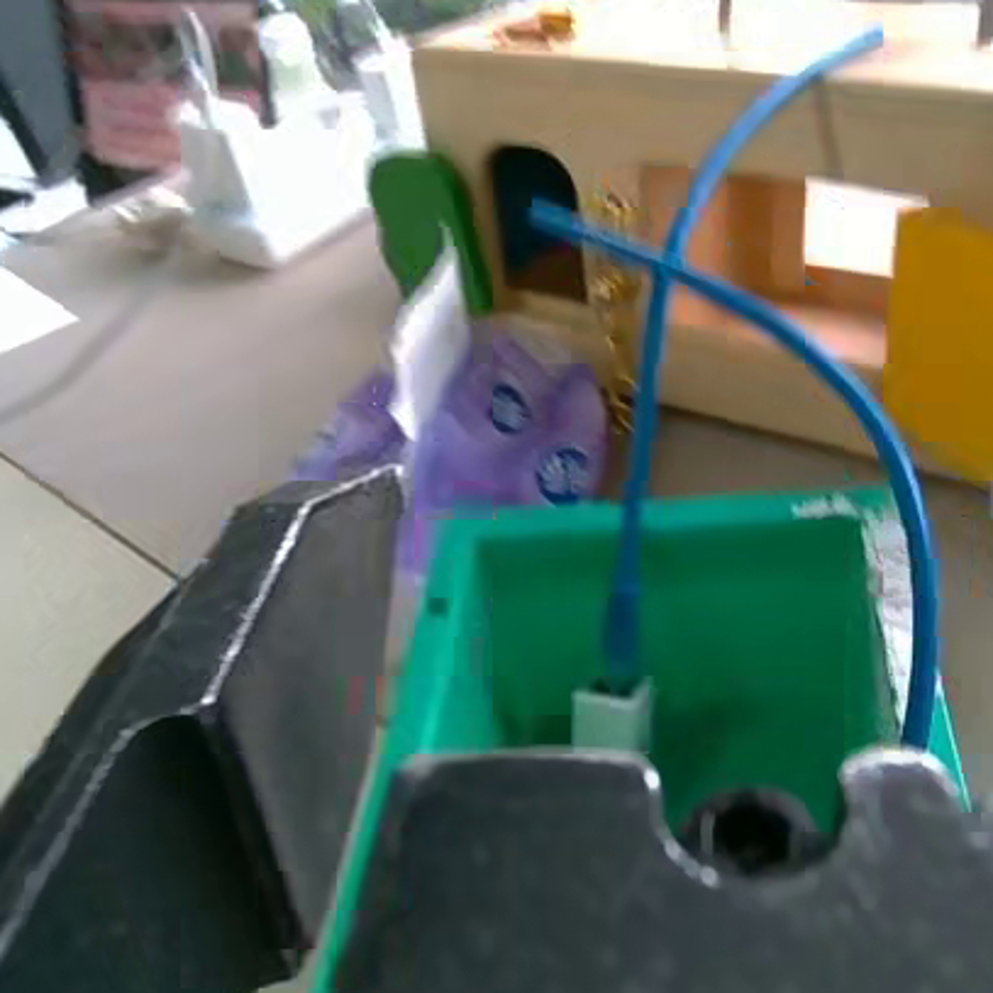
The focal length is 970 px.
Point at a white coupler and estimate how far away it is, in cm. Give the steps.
Position in the image: (613, 716)
Endpoints: (572, 719), (650, 719)
Apparent size = 650 - 572 = 78 px
True size: about 1.9 cm
Depth = focal length * true size / apparent size = 970 * 1.9 / 78 = 23.6 cm
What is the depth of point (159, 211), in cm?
66.0
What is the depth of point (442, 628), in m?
0.227
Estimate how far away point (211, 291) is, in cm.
54.8
